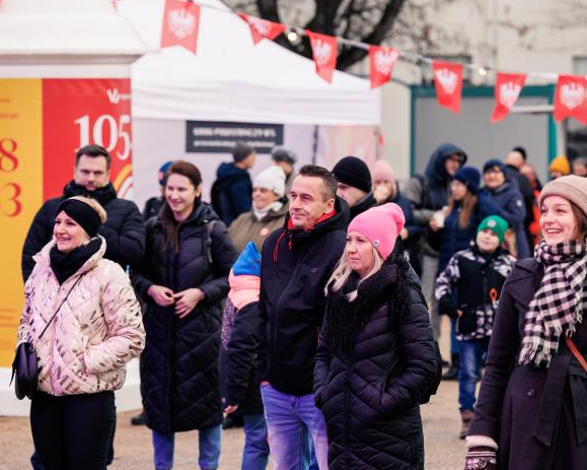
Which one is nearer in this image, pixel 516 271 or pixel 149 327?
pixel 516 271

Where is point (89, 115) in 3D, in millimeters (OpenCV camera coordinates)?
(-1481, -869, 14035)

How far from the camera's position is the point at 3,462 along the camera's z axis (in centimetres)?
1203

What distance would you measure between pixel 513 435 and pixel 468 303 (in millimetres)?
6627

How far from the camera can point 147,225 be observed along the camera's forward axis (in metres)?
11.0

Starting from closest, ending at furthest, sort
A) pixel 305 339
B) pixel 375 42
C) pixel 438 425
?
pixel 305 339 → pixel 438 425 → pixel 375 42

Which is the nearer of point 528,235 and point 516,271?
point 516,271

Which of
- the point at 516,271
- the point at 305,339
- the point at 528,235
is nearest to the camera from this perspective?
the point at 516,271

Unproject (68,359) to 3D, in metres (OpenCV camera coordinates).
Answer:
(-1.00, 0.55, 8.55)

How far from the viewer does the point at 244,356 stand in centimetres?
956

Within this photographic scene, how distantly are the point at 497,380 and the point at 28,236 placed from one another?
4.61 meters

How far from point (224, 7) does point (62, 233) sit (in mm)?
13113

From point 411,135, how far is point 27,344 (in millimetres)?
31089

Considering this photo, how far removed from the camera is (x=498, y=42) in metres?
42.2

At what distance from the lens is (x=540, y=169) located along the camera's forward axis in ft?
116

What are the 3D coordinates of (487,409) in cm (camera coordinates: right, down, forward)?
(69, 62, 685)

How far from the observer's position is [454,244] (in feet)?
53.6

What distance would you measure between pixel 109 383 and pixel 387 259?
1596 mm

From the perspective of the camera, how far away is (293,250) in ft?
28.1

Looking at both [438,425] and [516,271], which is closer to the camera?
[516,271]

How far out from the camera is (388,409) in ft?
24.9

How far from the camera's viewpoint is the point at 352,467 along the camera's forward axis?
25.3 feet

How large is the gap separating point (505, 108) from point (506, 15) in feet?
74.2
